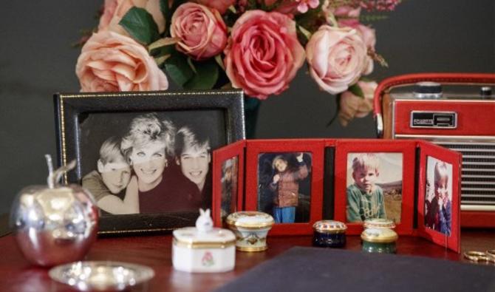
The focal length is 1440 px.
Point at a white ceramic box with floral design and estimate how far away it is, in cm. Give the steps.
Location: (203, 250)
Edge pixels: (172, 249), (235, 251)
Apparent size = sqrt((235 - 172)^2 + (251 - 249)^2) = 63 px
Real size ≈ 6.2 cm
Distance from the camera = focal length * real size / apparent size = 1440 * 6.2 / 63 = 141.7 cm
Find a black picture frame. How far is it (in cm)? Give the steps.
Location: (140, 105)
Edge pixels: (58, 158), (243, 114)
Apparent size = sqrt((243 - 58)^2 + (158 - 114)^2) = 190 px
Real size ≈ 20.4 cm
Distance from the camera = focal length * real size / apparent size = 1440 * 20.4 / 190 = 154.6 cm
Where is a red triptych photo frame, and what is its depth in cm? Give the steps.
Location: (341, 179)
Edge pixels: (213, 170), (459, 192)
Apparent size = sqrt((459 - 213)^2 + (192 - 170)^2) = 247 px
Real size ≈ 27.0 cm
Distance from the camera = focal length * real size / apparent size = 1440 * 27.0 / 247 = 157.4 cm
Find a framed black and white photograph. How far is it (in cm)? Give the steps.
Location: (147, 153)
Edge pixels: (60, 162), (243, 137)
Apparent size = sqrt((243 - 60)^2 + (162 - 137)^2) = 185 px
Real size ≈ 19.9 cm
Distance from the camera = focal length * real size / apparent size = 1440 * 19.9 / 185 = 154.9 cm
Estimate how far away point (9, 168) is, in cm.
203.0
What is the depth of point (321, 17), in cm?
173.3
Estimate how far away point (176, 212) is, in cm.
156.2
